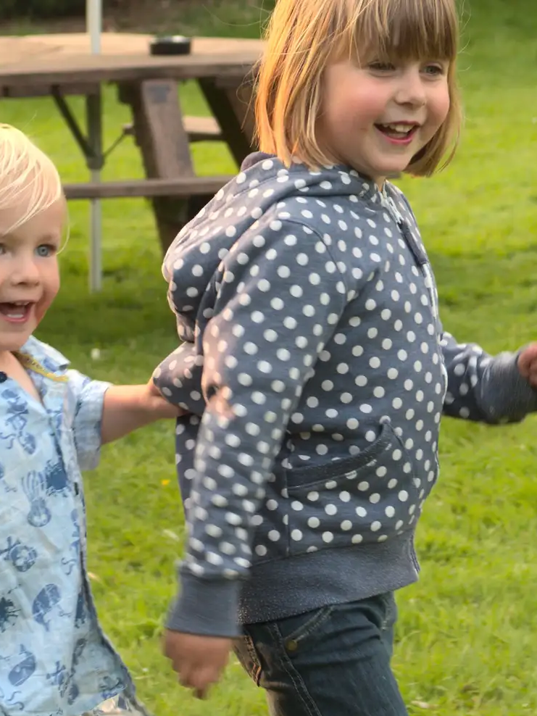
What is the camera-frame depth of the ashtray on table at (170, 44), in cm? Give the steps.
Edges: (149, 45), (191, 45)
Real span across the view: about 18.9 cm
Span in pixels = 191 - 149 = 42 px
Focal length: about 1530 px
Depth = focal length * real span / span in pixels = 1530 * 18.9 / 42 = 688.5 cm
